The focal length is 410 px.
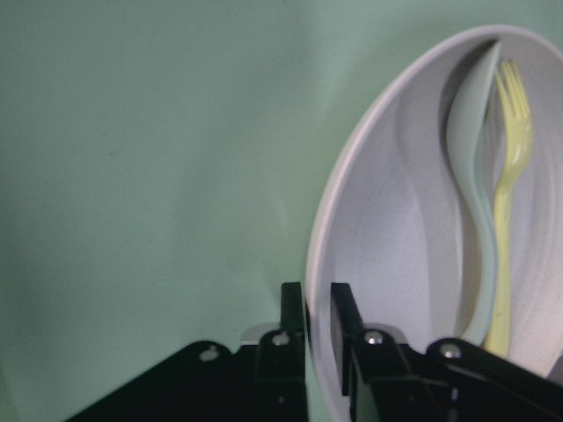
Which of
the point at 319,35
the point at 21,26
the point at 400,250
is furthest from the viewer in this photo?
the point at 400,250

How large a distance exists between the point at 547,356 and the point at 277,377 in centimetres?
20.8

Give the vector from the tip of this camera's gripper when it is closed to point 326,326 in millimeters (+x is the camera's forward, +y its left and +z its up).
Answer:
(-3, -3, -6)

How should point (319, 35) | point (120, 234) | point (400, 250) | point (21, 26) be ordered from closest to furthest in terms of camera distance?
point (21, 26), point (120, 234), point (319, 35), point (400, 250)

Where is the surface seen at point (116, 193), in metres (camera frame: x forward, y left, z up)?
(0.132, 0.055, 0.005)

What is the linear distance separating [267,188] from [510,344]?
181mm

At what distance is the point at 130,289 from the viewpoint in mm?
140

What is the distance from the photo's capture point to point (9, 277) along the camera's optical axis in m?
0.121

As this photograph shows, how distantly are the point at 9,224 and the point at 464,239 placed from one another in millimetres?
193

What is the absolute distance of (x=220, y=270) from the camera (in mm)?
155

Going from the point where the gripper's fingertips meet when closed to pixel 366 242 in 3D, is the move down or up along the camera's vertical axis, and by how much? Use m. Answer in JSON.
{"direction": "up", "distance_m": 0.025}

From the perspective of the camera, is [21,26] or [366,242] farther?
[366,242]

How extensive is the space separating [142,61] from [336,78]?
74mm

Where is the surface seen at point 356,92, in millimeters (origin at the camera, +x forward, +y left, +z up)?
(171, -28, 49)

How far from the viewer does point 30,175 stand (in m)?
0.119

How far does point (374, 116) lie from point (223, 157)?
0.058 m

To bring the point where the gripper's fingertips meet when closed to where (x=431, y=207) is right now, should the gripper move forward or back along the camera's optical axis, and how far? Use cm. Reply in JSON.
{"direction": "forward", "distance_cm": 3.6}

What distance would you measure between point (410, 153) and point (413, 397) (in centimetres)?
12.0

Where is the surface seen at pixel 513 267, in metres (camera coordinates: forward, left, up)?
(0.239, -0.131, -0.034)

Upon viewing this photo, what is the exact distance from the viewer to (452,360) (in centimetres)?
10.1

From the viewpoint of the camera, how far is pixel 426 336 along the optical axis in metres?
0.205

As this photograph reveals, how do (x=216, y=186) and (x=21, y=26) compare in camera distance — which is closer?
(x=21, y=26)

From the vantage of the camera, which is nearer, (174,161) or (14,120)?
(14,120)

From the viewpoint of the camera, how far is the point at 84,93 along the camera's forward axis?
12.2cm

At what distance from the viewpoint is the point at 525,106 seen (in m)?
0.188

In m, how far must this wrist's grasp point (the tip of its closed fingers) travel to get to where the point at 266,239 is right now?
0.034

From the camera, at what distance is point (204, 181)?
0.145m
